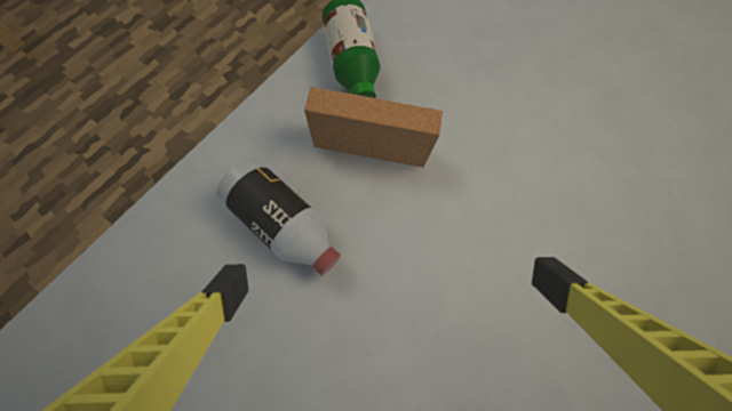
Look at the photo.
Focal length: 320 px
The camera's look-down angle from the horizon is 73 deg.
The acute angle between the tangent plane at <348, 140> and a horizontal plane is 90 deg.
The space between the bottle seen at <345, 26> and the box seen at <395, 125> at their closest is 2.8cm.
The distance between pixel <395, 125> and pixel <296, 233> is 14.5cm.
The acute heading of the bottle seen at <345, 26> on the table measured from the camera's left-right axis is 78 deg.
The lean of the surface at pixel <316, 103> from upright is 90 deg.
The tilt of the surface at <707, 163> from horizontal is 0 deg.
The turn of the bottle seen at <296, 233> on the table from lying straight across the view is 42 deg.
